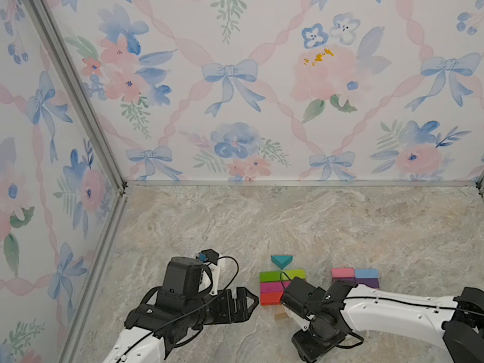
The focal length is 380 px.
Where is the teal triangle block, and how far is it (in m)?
(281, 261), 1.023 m
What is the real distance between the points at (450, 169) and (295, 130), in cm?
52.7
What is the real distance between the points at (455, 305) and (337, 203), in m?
0.698
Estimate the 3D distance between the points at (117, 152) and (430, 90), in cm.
92.9
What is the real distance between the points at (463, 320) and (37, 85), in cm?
98.1
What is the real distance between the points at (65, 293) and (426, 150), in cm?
109.5
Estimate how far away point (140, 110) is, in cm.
106.6
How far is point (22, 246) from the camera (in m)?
0.788
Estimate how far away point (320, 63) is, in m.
0.958
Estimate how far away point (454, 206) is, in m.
1.181
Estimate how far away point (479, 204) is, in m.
1.185
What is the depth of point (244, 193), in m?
1.210
